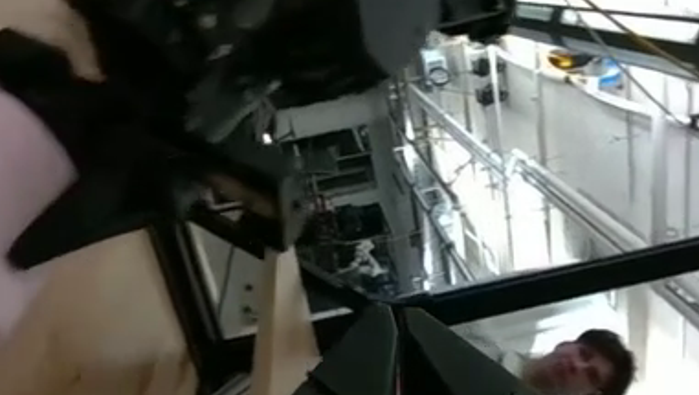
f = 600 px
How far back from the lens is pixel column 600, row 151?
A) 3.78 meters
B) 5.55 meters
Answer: A) 3.78 meters
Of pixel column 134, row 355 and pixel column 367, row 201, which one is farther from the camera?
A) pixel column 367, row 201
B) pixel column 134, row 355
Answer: A) pixel column 367, row 201
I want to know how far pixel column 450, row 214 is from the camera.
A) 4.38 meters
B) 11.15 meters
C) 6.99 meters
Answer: A) 4.38 meters
